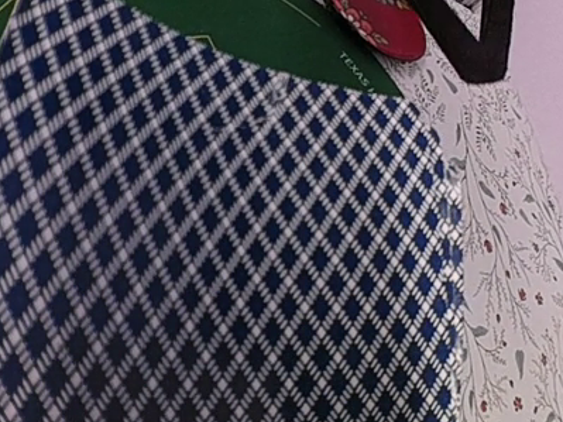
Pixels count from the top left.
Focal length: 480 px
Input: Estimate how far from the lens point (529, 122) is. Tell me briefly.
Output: I'd estimate 0.680 m.
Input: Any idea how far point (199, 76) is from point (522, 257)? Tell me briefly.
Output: That's roughly 0.549 m.
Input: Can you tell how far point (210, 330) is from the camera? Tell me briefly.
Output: It's about 0.049 m away.
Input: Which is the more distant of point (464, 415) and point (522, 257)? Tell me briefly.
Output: Point (522, 257), by depth.
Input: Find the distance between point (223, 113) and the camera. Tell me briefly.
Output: I'd estimate 0.058 m.
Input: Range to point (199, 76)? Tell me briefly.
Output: 0.058 m, roughly.
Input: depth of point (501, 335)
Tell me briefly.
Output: Point (501, 335) sits about 0.443 m away.
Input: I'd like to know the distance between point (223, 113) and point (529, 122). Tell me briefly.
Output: 0.750 m
